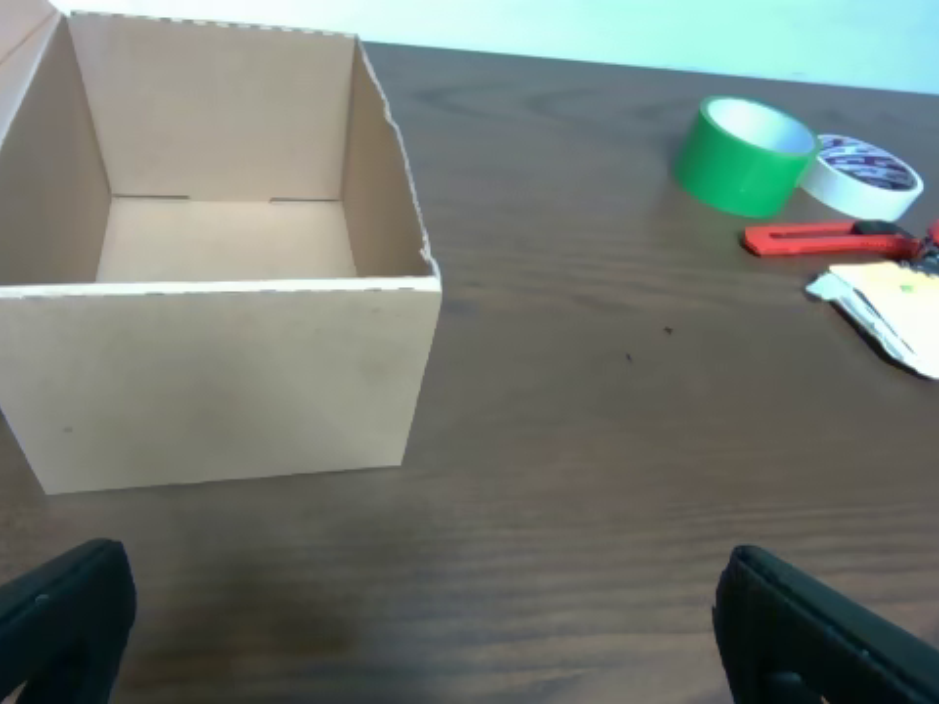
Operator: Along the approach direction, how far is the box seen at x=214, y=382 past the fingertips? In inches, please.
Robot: About 4.2 inches
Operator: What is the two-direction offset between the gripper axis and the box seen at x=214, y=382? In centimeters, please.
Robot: Left by 6.6 centimeters, down by 2.6 centimeters
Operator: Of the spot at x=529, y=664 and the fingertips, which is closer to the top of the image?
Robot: The fingertips
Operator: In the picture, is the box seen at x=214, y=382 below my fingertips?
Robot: No
